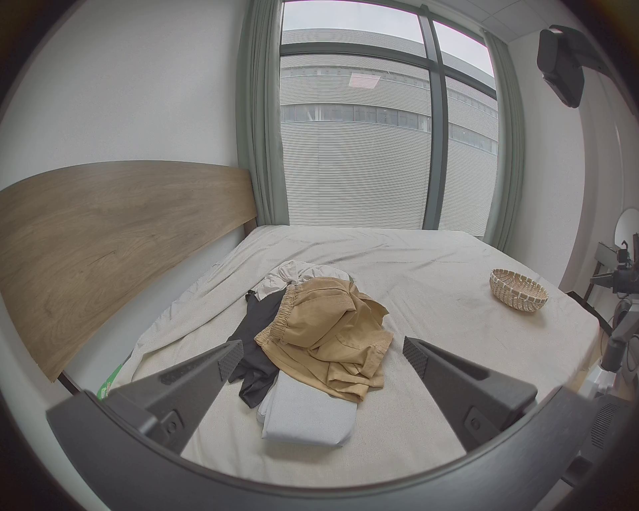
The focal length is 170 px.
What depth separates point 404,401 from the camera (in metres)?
0.248

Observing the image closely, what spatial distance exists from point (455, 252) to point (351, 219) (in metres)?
0.878

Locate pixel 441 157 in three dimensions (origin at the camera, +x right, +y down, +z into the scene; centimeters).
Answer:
(106.9, -85.9, 117.6)

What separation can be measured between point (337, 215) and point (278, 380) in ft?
4.524

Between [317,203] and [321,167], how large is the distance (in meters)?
0.312

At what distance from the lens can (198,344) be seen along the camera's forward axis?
350mm

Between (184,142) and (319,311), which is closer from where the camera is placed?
(319,311)

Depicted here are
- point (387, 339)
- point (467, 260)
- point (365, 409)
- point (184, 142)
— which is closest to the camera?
point (365, 409)

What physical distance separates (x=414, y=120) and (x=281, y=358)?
187.9 centimetres

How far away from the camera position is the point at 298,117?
3.908 ft

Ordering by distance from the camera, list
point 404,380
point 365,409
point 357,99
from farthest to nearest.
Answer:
point 357,99 > point 404,380 > point 365,409

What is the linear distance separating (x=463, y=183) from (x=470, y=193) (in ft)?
0.457

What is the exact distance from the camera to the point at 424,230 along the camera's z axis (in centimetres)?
137.9

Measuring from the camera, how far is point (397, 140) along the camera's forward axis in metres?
1.238

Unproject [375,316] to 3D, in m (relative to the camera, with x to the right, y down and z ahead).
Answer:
(0.153, 0.166, 0.438)

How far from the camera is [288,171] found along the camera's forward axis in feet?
4.468

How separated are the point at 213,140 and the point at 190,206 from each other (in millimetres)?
524

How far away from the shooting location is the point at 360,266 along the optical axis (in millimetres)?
752

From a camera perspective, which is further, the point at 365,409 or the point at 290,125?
the point at 290,125

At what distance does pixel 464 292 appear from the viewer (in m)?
0.538

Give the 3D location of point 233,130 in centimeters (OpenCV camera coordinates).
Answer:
(-64.7, -95.3, 104.6)

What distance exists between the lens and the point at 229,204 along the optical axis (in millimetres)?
956
